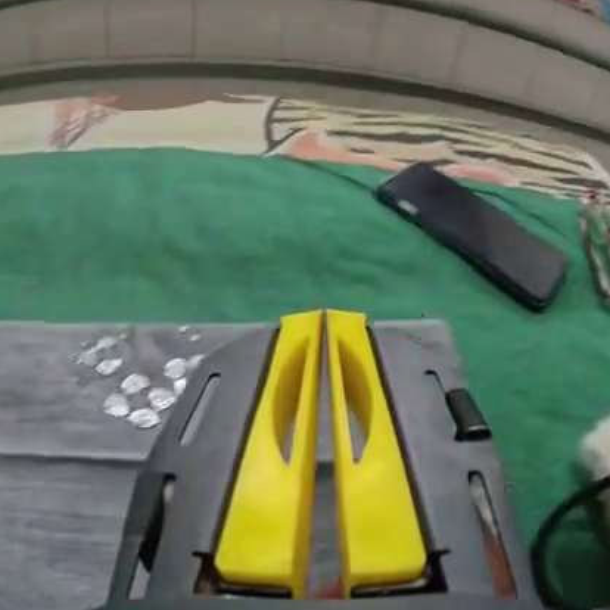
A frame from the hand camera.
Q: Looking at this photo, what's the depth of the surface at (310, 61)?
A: ~0.834 m.
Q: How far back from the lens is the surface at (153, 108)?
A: ~0.453 m.
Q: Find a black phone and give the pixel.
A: (476, 236)
